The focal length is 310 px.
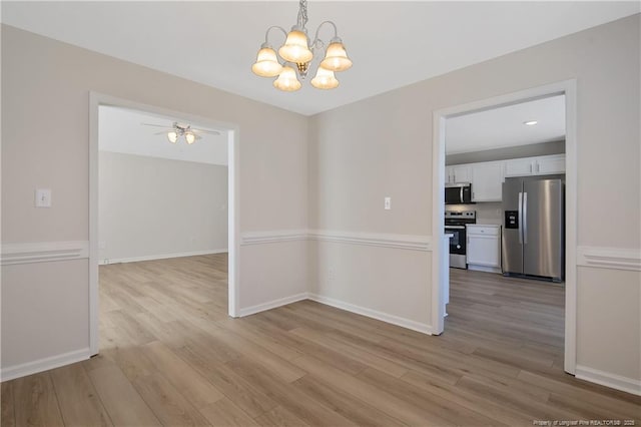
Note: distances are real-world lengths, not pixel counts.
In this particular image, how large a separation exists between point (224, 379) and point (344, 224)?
210cm

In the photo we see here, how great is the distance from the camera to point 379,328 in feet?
10.1

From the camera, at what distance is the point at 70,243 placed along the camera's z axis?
2342 millimetres

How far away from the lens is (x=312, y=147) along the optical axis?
4.07 meters

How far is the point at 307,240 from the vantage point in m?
4.11

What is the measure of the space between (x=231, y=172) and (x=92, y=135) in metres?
1.26

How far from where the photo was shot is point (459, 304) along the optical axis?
386 centimetres

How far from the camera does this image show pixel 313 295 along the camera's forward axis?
4051 millimetres

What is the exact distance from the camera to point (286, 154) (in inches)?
152

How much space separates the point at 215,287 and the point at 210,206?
428cm

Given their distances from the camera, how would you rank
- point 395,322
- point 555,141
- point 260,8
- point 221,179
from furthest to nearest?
point 221,179
point 555,141
point 395,322
point 260,8

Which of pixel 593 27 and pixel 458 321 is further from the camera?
pixel 458 321

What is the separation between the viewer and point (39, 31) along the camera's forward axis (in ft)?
7.11

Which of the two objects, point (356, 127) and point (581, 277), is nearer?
point (581, 277)

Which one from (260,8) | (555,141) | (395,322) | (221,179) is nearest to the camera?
(260,8)

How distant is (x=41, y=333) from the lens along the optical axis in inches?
87.5

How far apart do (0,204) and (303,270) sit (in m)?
2.89

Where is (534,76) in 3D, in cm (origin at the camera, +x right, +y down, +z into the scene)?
(162, -104, 235)

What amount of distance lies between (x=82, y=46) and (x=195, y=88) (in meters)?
0.89

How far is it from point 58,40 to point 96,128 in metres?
0.64

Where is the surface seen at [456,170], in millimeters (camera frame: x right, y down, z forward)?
(2908, -912, 6652)

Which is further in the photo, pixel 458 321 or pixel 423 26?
pixel 458 321

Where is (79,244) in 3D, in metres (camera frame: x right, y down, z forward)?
(-1.85, 0.23, 2.38)
